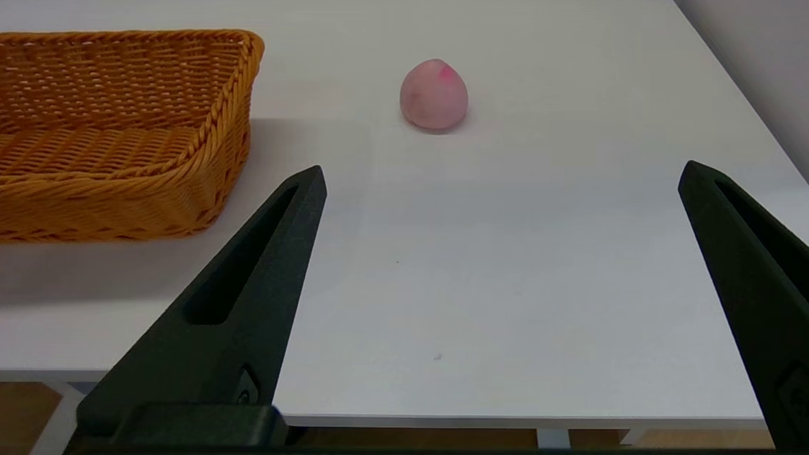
The peach has a width of 0.059 meters.
Between the peach @ (432, 95) and the basket @ (119, 130), the distance is 0.273 meters.
